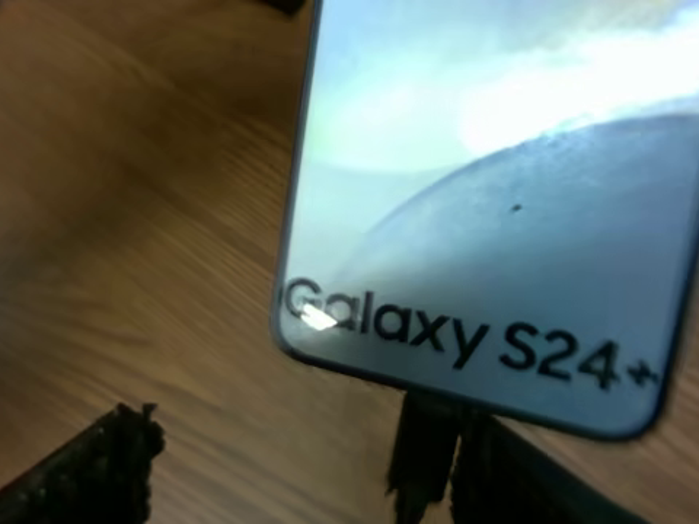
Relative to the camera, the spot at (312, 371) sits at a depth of twenty-eight centimetres.
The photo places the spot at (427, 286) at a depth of nine centimetres.
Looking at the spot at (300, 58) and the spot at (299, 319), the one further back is the spot at (300, 58).
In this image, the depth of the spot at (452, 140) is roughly nine centimetres.
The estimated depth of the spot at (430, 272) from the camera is nine centimetres.
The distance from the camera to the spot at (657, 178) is eight centimetres.
